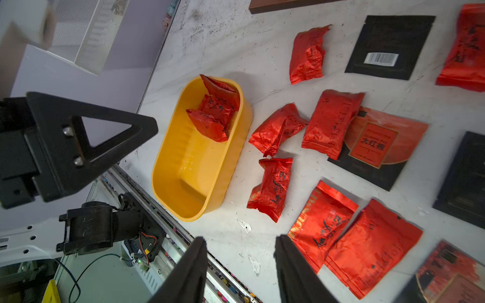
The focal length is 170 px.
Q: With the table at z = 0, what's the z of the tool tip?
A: I'd estimate 0.20 m.
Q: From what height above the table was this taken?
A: It's 0.29 m up.
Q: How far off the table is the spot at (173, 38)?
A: Its height is 0.00 m.
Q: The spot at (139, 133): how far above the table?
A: It's 0.20 m up.
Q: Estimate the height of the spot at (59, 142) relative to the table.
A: It's 0.25 m up.
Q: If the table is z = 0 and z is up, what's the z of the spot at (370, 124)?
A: Its height is 0.00 m.
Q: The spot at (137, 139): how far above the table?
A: Its height is 0.20 m.
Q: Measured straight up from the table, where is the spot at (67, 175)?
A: It's 0.24 m up.
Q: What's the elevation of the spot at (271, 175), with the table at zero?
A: Its height is 0.03 m.
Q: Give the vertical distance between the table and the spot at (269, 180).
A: Its height is 0.03 m.
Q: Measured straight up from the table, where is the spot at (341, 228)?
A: Its height is 0.02 m.
